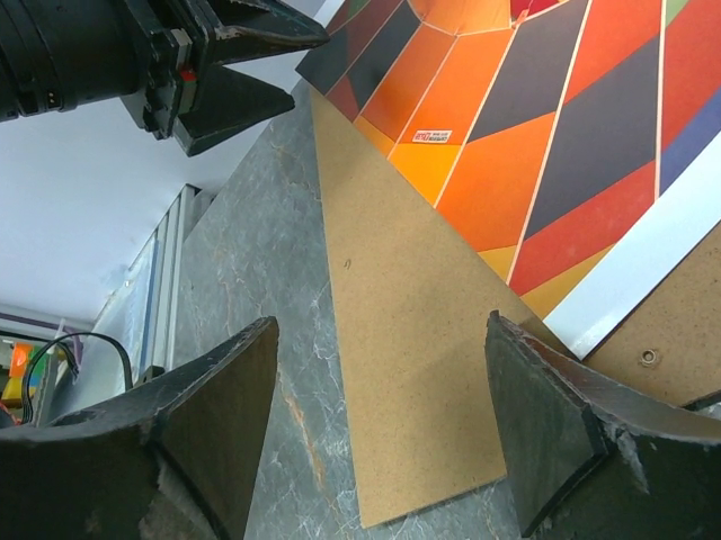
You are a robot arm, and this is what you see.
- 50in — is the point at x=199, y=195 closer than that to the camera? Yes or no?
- Yes.
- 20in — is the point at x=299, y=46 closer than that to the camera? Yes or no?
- Yes.
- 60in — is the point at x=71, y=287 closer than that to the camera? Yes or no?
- Yes.
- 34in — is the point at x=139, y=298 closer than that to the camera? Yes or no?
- Yes.
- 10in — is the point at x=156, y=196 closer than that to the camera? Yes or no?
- No.
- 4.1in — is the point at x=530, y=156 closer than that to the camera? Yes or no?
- No.
